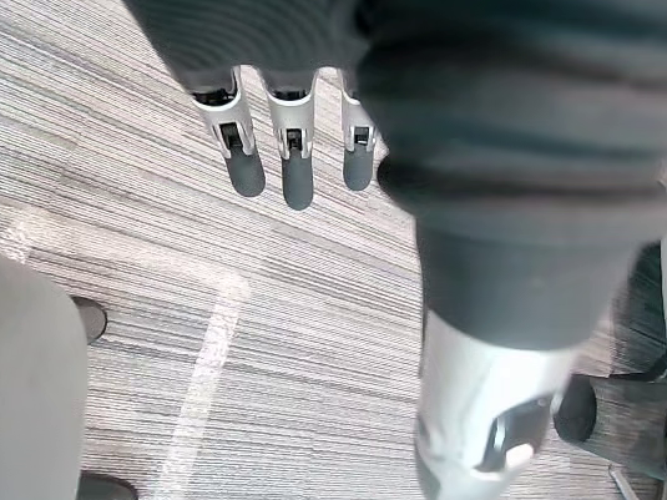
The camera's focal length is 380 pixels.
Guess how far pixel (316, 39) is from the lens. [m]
Depth: 0.065 meters.
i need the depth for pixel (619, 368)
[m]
1.111 meters.
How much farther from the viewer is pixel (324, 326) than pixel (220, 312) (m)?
0.088 meters, approximately.
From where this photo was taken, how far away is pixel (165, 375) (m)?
Estimated at 0.495 meters.
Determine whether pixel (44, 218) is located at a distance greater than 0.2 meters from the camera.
yep
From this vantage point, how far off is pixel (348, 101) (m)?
That's 0.126 meters.
